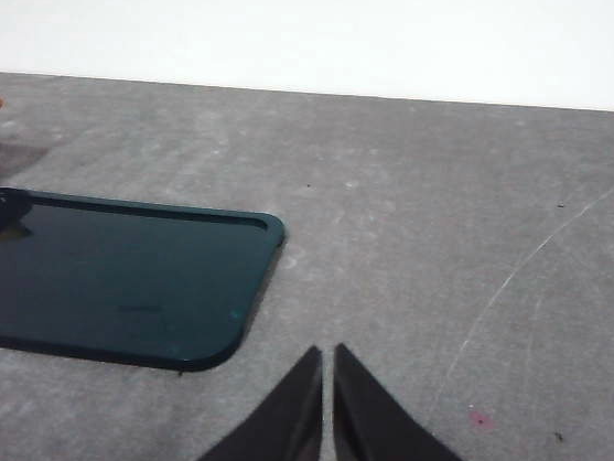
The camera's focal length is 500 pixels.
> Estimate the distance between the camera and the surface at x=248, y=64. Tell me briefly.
Approximately 70.5 centimeters.
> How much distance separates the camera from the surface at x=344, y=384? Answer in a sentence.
I'd estimate 9.8 centimeters.
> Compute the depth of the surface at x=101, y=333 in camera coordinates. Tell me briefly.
Maybe 29.3 centimeters.
